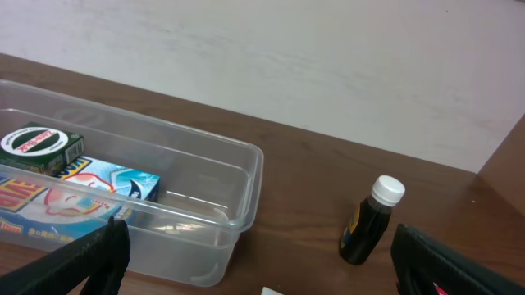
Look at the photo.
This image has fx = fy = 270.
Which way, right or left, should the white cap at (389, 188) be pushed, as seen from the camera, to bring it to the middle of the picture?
left
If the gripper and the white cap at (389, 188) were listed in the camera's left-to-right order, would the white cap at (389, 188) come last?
yes
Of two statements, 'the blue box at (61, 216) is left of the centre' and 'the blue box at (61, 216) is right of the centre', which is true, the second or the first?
the first
